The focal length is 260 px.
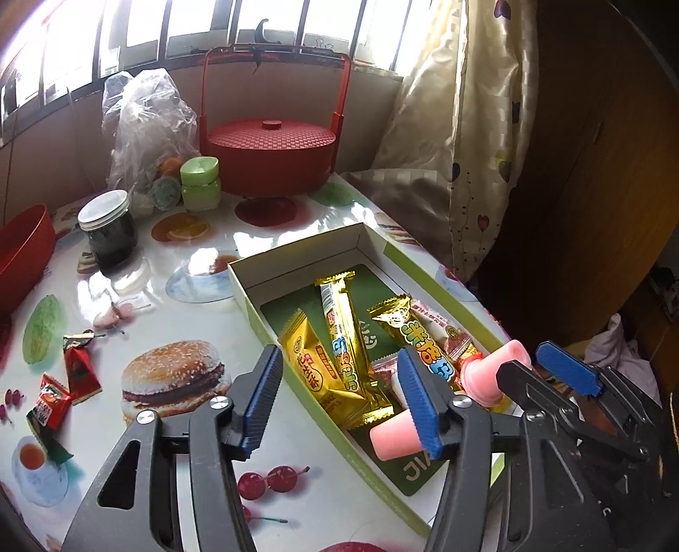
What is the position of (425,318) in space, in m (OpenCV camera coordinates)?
(0.074, 0.028, 0.209)

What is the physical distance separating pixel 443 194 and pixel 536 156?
322 millimetres

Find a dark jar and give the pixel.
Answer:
[108, 231]

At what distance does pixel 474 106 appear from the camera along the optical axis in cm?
43.2

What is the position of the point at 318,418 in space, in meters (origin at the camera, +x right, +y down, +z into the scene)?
(-0.012, 0.083, 0.146)

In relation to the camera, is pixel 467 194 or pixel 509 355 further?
pixel 467 194

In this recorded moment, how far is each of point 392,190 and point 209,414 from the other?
58.6 centimetres

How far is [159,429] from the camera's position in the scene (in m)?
0.06

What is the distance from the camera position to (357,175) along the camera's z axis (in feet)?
2.03

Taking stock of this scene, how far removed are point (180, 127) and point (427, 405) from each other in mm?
400

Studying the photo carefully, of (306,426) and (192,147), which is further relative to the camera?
(192,147)

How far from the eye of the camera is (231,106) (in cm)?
38.9

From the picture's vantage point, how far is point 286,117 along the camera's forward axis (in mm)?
469

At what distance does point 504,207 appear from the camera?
0.53 meters

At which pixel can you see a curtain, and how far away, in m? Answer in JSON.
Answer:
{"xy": [458, 140], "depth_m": 0.472}

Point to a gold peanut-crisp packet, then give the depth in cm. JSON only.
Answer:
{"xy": [316, 369], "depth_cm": 15.3}

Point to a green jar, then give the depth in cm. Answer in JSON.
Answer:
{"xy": [200, 182], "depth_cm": 26.9}

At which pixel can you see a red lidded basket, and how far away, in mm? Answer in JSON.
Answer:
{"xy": [272, 157], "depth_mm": 305}

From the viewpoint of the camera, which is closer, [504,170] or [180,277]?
[180,277]

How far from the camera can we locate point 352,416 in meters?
0.14

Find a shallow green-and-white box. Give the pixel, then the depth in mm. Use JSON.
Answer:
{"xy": [297, 254], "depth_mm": 239}

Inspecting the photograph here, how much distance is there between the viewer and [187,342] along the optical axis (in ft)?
0.59

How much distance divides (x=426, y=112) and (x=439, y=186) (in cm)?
21.4
